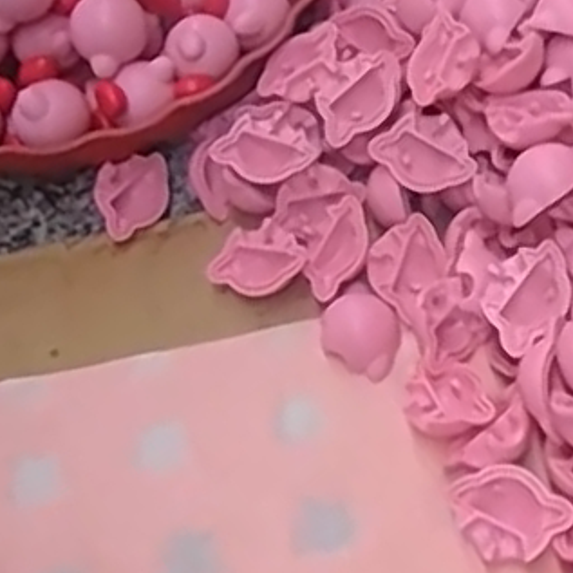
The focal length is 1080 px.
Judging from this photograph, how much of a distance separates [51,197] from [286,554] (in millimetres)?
173

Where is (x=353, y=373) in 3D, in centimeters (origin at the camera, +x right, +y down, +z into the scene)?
(2.4, 3.0, 38.1)

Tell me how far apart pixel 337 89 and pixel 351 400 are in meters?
0.112

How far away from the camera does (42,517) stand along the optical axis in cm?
37.0

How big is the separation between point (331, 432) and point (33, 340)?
4.49 inches

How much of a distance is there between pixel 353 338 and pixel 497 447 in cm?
6.3

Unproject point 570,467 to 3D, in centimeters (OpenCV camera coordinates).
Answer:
(8.9, 5.6, 34.4)

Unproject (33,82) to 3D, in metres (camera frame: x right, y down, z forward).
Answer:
(-0.095, -0.077, 0.401)

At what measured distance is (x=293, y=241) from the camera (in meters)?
0.392

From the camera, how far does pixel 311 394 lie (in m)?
0.379

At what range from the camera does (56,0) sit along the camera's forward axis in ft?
1.296

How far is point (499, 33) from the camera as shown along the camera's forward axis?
37.7cm

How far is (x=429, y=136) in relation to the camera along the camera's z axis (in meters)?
0.382

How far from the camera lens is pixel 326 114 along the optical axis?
393mm

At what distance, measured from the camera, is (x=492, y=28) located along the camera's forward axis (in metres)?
0.378

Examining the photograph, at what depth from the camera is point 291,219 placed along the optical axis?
0.403 metres

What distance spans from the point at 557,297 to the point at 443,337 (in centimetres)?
4.4

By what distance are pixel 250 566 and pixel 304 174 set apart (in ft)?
0.450
